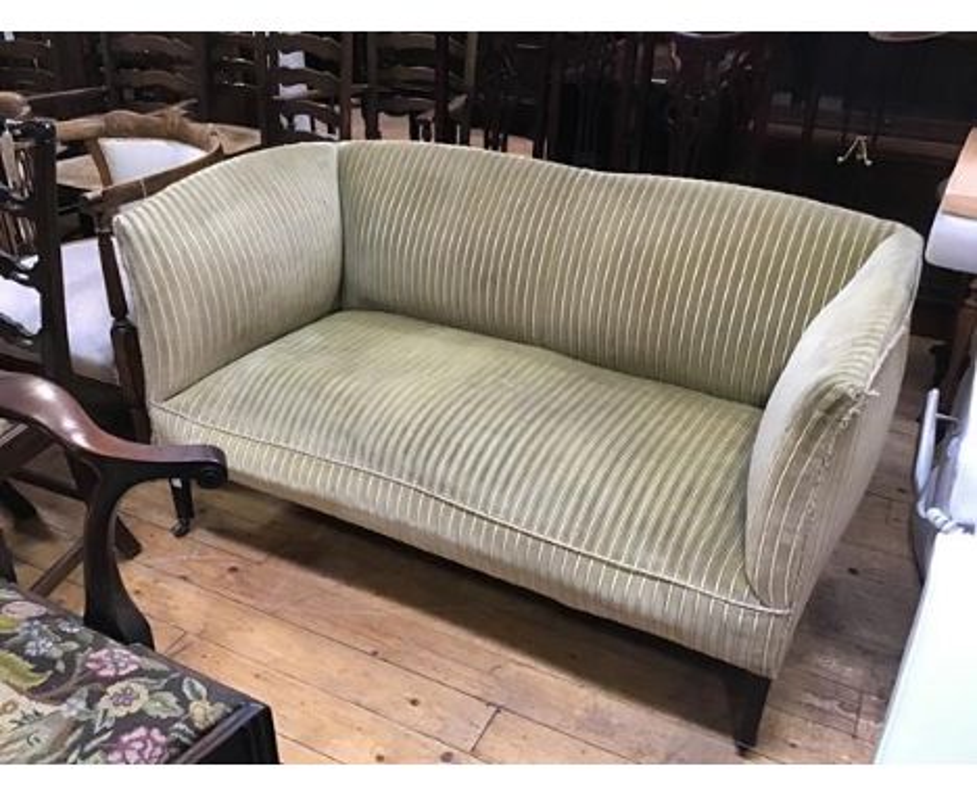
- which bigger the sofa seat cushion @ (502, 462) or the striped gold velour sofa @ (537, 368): The striped gold velour sofa
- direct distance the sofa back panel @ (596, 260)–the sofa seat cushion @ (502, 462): 0.54 meters
